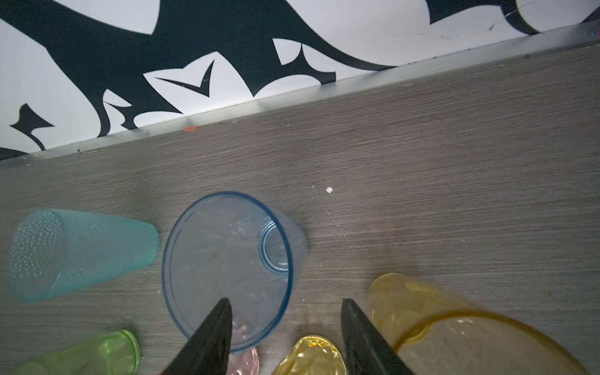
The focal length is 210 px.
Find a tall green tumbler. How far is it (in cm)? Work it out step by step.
Pixel: (72, 250)
Opposite edges: (70, 211), (90, 286)
Span in pixels = √((90 − 70)² + (286 − 211)²) = 78 px
Real span ≈ 7.4 cm
Distance from the camera = focal length × real span ÷ span in pixels = 210 × 7.4 ÷ 78 = 19.9 cm
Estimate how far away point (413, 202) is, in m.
0.227
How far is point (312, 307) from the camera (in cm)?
23.5
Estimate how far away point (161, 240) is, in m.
0.301
